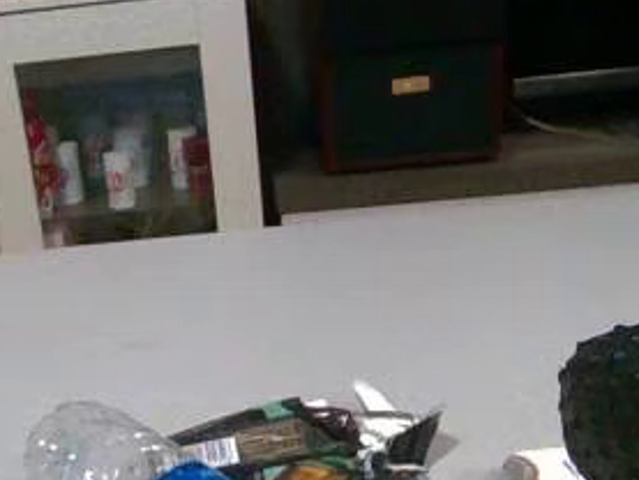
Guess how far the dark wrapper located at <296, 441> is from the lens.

I'd say 374 millimeters.

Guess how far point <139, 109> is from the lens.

I'd say 1171 millimeters.

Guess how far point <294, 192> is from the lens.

I'd say 1214 millimeters.

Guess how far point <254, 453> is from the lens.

I'd say 367 millimeters.

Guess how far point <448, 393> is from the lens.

I'd say 461 millimeters.

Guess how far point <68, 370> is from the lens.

I'd say 508 millimeters.

